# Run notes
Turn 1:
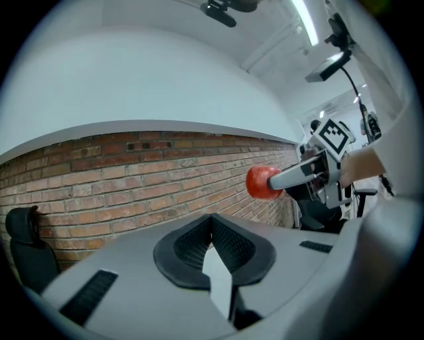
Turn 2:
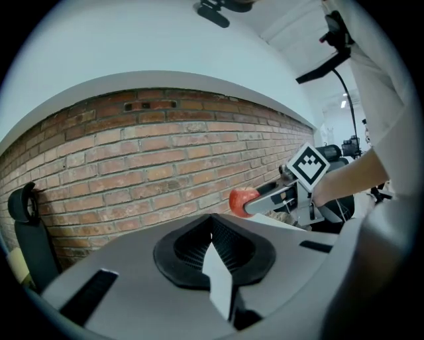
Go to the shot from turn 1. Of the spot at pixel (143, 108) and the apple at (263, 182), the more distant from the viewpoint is the spot at pixel (143, 108).
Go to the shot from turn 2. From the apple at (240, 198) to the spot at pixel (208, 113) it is 431 millimeters.
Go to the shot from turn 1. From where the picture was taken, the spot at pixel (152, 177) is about 430 millimeters away.
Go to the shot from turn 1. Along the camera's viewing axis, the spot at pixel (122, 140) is 376 millimeters out.
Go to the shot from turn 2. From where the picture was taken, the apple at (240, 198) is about 209 millimeters away.
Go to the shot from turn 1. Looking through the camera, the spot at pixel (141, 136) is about 432 millimeters away.
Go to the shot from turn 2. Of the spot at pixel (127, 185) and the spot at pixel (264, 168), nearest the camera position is the spot at pixel (127, 185).
